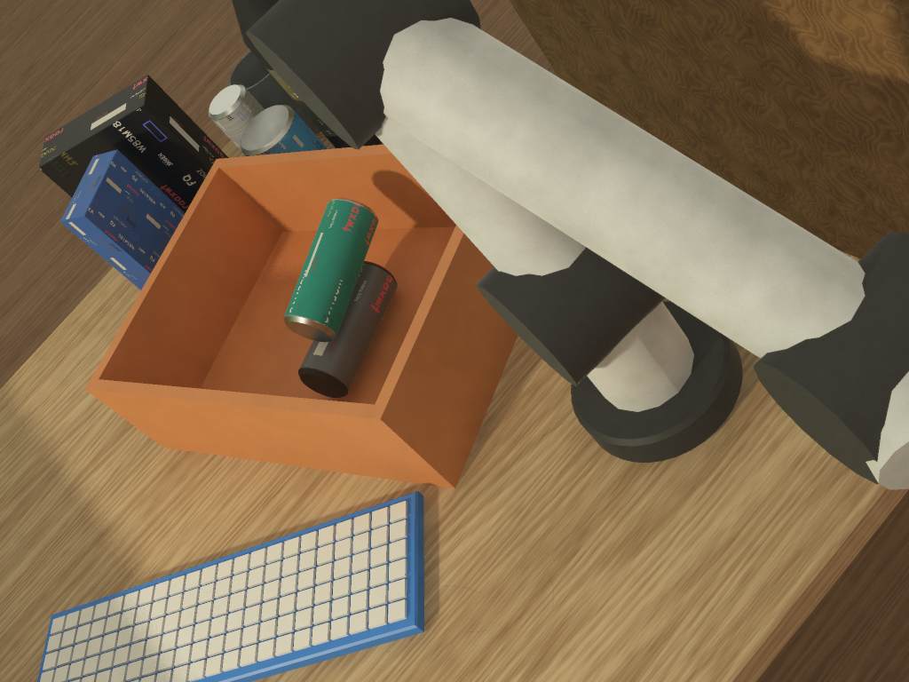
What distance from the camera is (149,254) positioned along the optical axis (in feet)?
4.498

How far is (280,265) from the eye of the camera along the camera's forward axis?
137.7 cm

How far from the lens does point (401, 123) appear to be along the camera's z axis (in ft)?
2.575

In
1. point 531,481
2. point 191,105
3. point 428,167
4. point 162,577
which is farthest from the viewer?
point 191,105

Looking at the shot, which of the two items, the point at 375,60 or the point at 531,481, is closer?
the point at 375,60

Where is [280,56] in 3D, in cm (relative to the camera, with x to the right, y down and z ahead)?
(-10.8, -17.6, 75.2)

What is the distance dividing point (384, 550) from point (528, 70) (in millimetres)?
457

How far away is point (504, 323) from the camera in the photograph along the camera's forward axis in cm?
110.7

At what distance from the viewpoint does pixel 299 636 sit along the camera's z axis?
3.388 feet

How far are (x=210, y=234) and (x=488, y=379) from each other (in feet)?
1.348

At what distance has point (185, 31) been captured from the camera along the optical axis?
3903mm

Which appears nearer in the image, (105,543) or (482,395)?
(482,395)

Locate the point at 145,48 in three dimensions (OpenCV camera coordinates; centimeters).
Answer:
(-101.7, -96.1, 399.2)

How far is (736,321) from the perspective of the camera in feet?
2.412

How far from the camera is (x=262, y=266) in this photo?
1.391 metres

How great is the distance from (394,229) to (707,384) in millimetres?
476

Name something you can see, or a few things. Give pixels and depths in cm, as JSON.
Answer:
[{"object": "can", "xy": [331, 270], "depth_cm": 114.7}]

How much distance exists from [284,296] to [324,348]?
190mm
